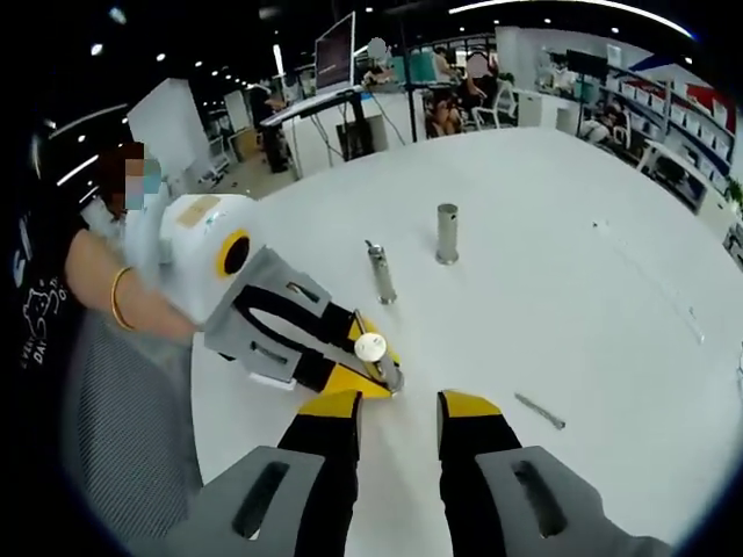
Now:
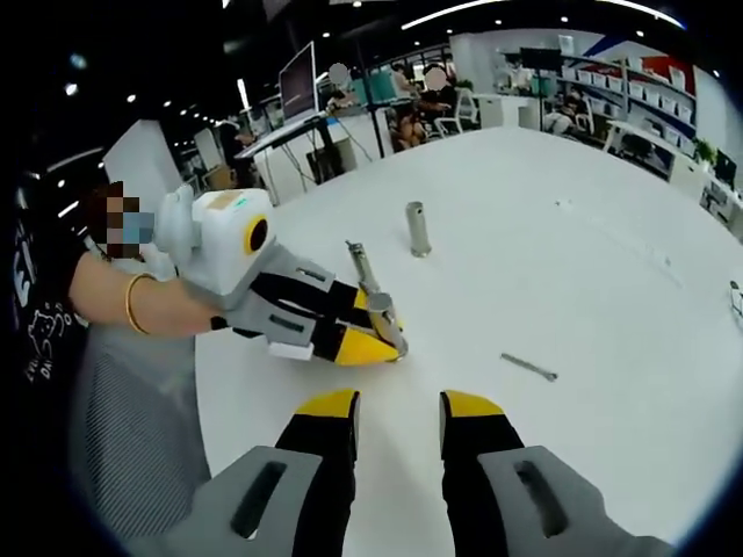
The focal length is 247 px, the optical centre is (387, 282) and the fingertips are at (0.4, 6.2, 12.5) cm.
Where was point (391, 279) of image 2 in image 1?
[412, 285]
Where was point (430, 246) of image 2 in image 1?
[457, 254]
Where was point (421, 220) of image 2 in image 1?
[453, 225]
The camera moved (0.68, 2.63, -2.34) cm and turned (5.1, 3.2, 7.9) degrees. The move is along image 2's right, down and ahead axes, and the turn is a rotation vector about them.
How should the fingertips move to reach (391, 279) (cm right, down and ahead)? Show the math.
Match in image 1: (412, 285)
Lens distortion: small
Without the rotation = (412, 285) rotated by (-5.1, -3.2, -7.9) degrees = (400, 304)
Disparity in y = 304 - 279 = 25 px
Pixels from centre = 304 - 282 = 22 px
Depth = (focal length * move down - pixels from centre * move ahead) / disparity = (247 * 2.63 - 22 * (-2.34)) / 25 = (649.61 - (-51.48)) / 25 = 701.09 / 25 = 28.0 cm
Right of the camera = (x - centre x) * depth / focal length = (391 - 387) * 28.0 / 247 = 0.5 cm
Down from the camera = (y - centre y) * depth / focal length = (279 - 282) * 28.0 / 247 = -0.3 cm
Offset = (right, down, depth) - fingertips = (0.5, -0.3, 28.0) - (0.4, 6.2, 12.5) = (0.1, -6.5, 15.5) cm
Between the fingers? no
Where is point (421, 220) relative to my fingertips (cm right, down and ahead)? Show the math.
Match in image 1: (453, 225)
Lens distortion: small
Without the rotation = (453, 225) rotated by (-5.1, -3.2, -7.9) degrees = (431, 241)
Disparity in y = 241 - 220 = 21 px
Pixels from centre = 241 - 282 = -41 px
Depth = (focal length * move down - pixels from centre * move ahead) / disparity = (247 * 2.63 - (-41) * (-2.34)) / 21 = (649.61 - 95.94) / 21 = 553.67 / 21 = 26.4 cm
Right of the camera ~ 3.8 cm
Down from the camera ~ -6.9 cm
Offset = (right, down, depth) - fingertips = (3.8, -6.9, 26.4) - (0.4, 6.2, 12.5) = (3.4, -13.1, 13.9) cm
Between the fingers? no
